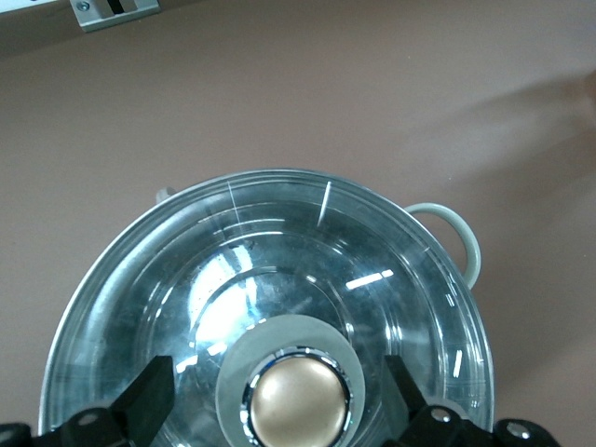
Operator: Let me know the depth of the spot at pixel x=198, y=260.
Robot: 0.200 m.
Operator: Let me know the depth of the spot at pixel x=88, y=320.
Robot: 0.173 m.
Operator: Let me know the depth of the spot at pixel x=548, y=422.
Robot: 0.353 m.
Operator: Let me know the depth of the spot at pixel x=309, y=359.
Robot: 0.151 m.
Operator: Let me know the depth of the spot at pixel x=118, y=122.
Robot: 0.357 m.
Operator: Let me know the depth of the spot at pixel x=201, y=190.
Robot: 0.186 m.
